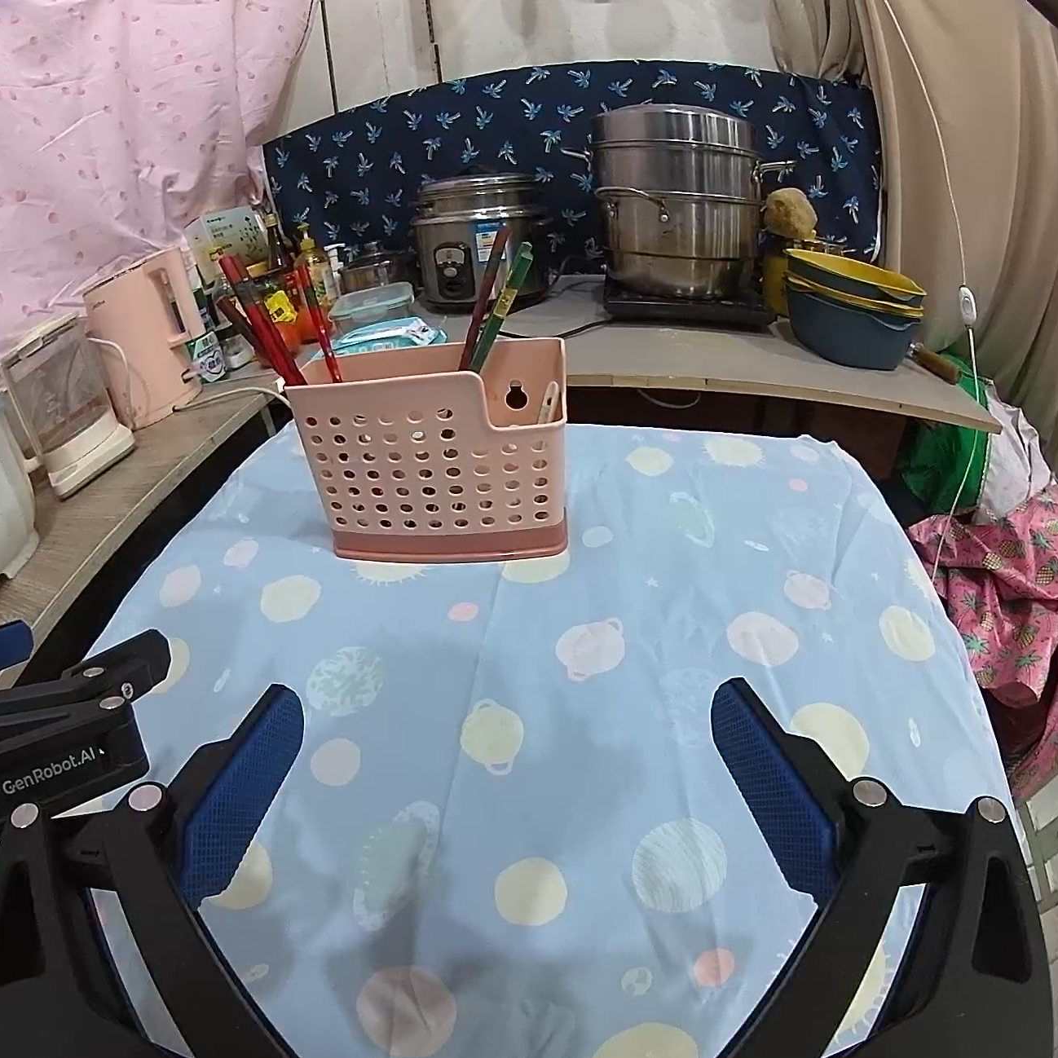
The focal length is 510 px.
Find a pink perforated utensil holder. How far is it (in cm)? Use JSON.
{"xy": [431, 461], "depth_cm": 32.4}
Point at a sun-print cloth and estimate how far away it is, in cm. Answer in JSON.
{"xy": [508, 848], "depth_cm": 21.2}
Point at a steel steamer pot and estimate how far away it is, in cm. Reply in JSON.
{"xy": [676, 174], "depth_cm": 55.1}
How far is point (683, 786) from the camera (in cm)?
22.6
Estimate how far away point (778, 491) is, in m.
0.41
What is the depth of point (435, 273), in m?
0.80
